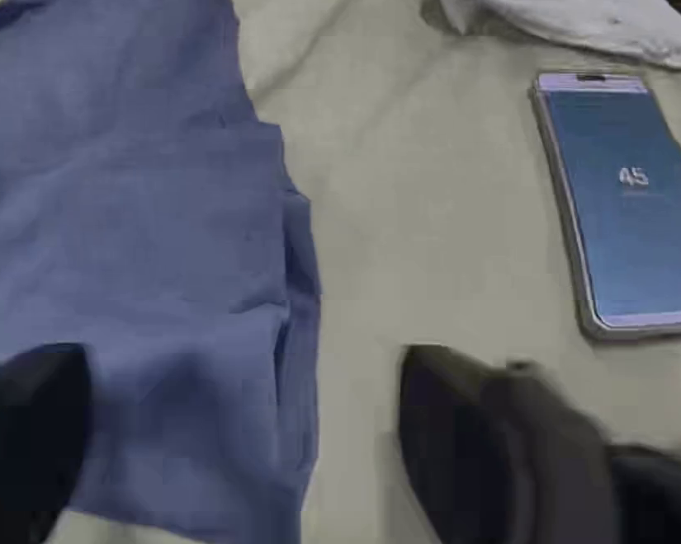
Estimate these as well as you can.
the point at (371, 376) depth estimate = 17.1 centimetres
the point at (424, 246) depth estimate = 19.7 centimetres
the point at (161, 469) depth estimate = 14.8 centimetres
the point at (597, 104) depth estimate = 22.0 centimetres
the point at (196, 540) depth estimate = 14.0 centimetres
